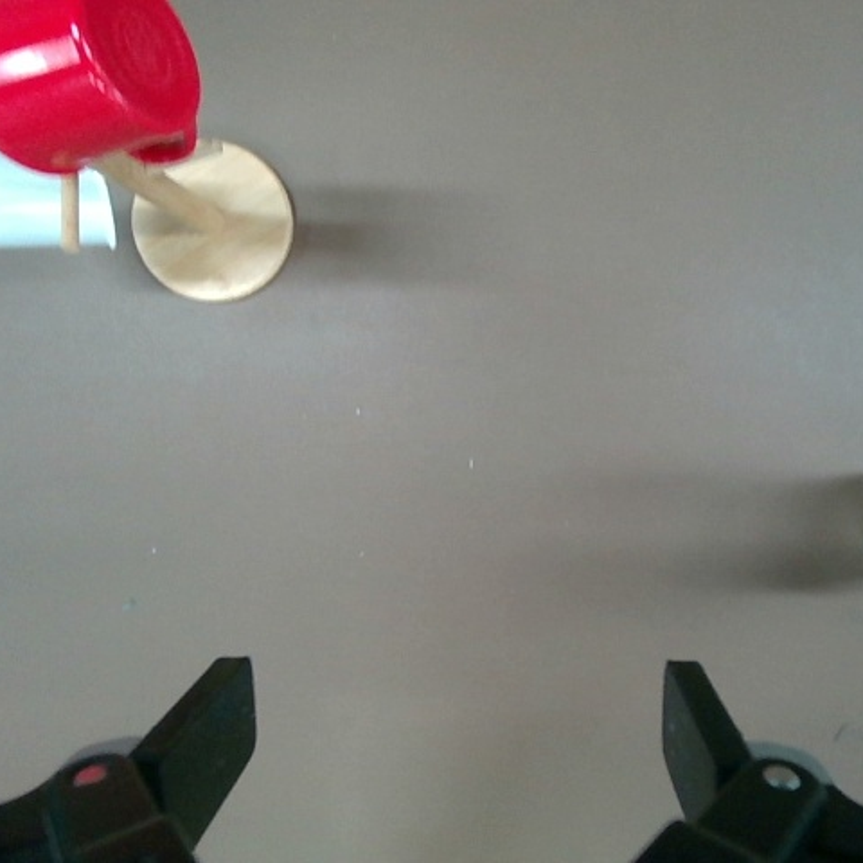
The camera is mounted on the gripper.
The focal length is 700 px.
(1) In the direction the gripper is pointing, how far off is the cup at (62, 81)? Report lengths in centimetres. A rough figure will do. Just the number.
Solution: 12
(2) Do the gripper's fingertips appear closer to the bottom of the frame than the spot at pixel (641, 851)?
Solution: no
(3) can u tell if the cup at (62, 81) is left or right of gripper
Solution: left
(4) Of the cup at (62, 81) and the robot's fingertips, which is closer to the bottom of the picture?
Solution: the robot's fingertips
